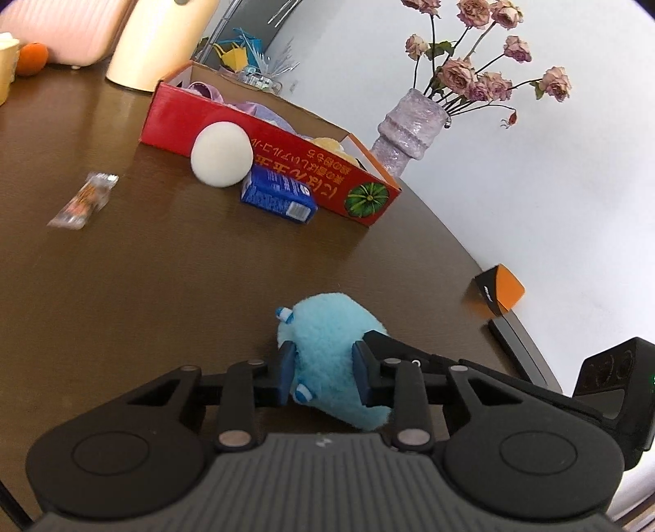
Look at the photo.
- the white ball seen at <222, 154>/the candy wrapper seen at <83, 199> farther from lens: The white ball
- the purple vase seen at <405, 131> camera distance: 65.6 centimeters
- depth to the orange-and-black box seen at <499, 293>: 57.3 centimeters
- the dark wooden table seen at <163, 286> depth (from camera): 17.0 centimeters
- the red cardboard box seen at <262, 138> distance to camera: 29.7 centimeters
- depth at the surface at <551, 338>: 54.4 centimeters
- camera-to-fluffy blue plush toy seen at <331, 323> distance: 15.0 centimeters
- farther item, the surface at <197, 355> vs the small blue carton seen at <278, 196>: The small blue carton seen at <278, 196>
